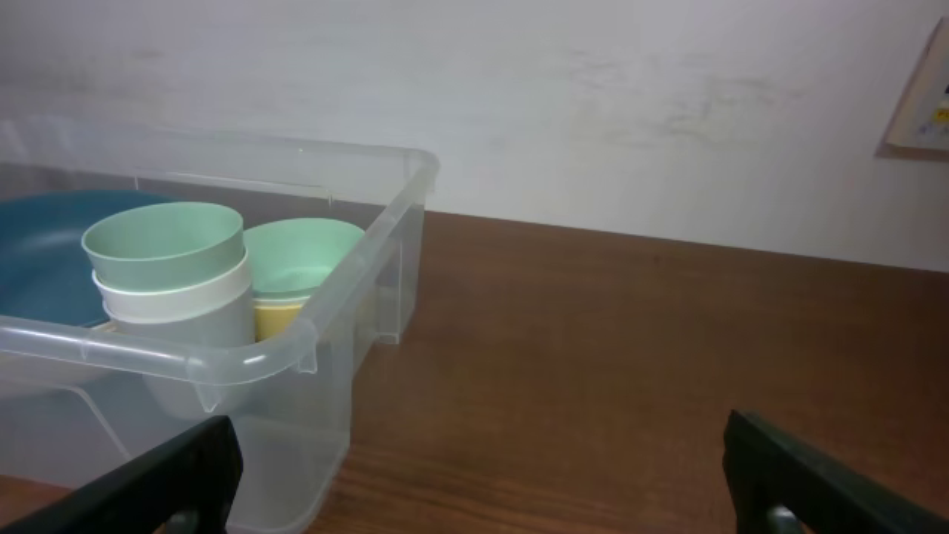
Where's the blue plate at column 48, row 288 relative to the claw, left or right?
I'd say left.

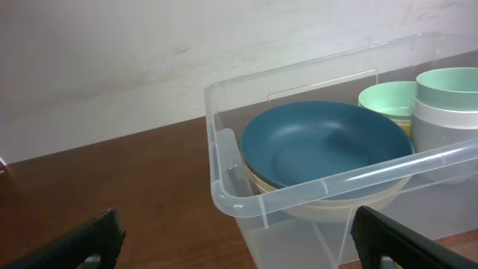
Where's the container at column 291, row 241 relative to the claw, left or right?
I'd say right.

